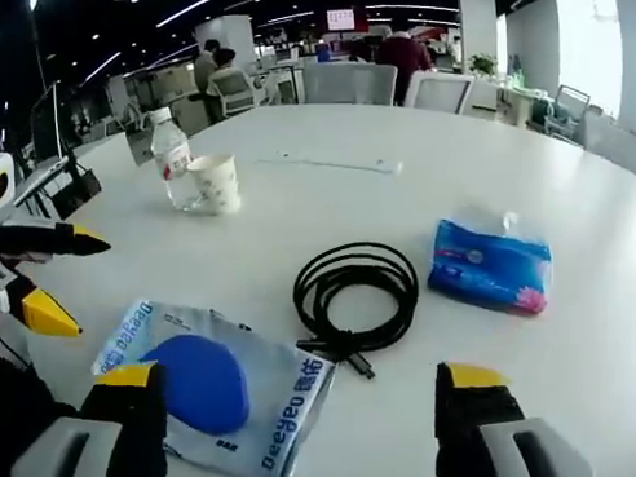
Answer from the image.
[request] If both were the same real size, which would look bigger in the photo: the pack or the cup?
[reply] The pack
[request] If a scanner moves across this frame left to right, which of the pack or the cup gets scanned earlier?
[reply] The cup
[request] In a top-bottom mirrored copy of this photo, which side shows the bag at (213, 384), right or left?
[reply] Left
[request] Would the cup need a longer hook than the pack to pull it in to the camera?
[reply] Yes
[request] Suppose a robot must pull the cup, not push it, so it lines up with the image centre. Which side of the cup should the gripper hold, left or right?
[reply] Right
